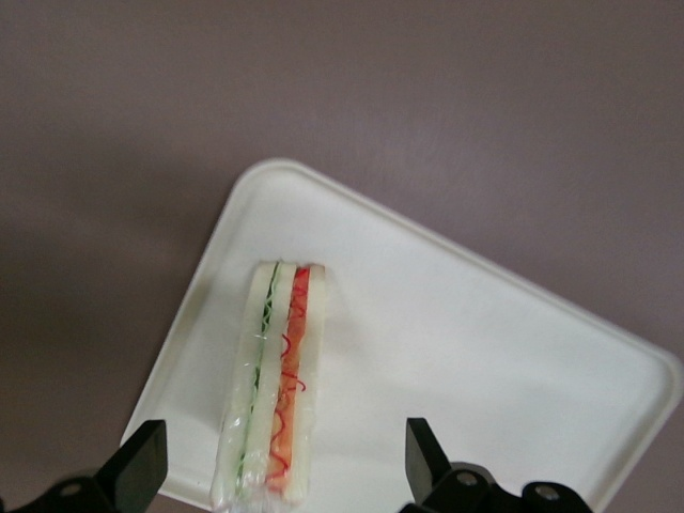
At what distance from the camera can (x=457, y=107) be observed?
274 mm

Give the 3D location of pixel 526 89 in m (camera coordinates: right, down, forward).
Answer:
(0.121, -0.116, 0.275)

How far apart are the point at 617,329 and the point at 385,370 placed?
0.179m

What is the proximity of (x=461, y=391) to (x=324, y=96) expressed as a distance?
0.232 metres

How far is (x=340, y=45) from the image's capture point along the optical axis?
261 millimetres

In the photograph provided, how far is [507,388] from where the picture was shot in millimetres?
313

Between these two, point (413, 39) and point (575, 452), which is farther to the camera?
point (575, 452)

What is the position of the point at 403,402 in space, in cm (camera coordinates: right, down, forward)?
(4.4, 10.5, 30.9)

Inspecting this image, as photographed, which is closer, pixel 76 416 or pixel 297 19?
pixel 297 19

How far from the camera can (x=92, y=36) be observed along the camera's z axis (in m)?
0.249

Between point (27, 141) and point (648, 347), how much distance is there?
1.503 ft

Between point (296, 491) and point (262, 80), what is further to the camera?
point (262, 80)

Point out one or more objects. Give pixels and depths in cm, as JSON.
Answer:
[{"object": "beige tray", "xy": [449, 321], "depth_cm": 30.0}, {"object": "sandwich", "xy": [273, 386], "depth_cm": 24.5}]

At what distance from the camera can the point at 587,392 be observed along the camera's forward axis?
12.55 inches

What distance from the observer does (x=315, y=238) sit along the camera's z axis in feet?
0.925

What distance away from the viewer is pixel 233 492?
22.1cm

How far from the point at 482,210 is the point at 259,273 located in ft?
0.525

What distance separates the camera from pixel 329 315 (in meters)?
0.293
